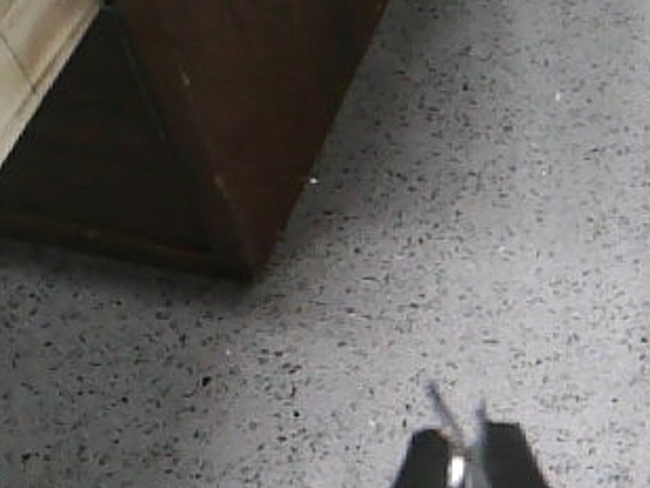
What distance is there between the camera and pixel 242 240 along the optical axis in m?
0.322

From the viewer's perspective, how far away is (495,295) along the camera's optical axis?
1.064 feet

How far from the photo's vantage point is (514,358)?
31.0cm

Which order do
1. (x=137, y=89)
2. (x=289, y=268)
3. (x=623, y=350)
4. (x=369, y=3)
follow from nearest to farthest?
(x=137, y=89), (x=623, y=350), (x=289, y=268), (x=369, y=3)

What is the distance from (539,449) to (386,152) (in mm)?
125

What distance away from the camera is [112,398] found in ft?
1.065

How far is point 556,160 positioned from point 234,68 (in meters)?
0.125

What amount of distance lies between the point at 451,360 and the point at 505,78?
12.2cm

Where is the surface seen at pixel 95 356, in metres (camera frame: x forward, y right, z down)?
(0.335, -0.070, 0.035)

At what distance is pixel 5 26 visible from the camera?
221mm

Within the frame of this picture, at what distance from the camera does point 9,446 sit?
32.1 cm

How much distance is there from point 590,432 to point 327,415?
7.8 centimetres

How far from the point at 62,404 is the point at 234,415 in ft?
0.174

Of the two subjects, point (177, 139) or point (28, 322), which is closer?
point (177, 139)

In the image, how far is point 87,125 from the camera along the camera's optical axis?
0.969 feet

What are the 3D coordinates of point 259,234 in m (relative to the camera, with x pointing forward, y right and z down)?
(0.333, -0.020, -0.003)

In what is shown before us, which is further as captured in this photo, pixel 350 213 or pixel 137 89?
pixel 350 213

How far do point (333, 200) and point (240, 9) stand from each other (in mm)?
90

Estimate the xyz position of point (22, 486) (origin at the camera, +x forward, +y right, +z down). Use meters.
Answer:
(0.313, -0.085, 0.069)

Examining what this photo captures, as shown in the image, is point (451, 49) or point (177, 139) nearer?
point (177, 139)

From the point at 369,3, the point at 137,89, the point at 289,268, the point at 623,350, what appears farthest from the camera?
the point at 369,3

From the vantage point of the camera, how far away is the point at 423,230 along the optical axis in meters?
0.344

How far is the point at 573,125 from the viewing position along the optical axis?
36.2cm
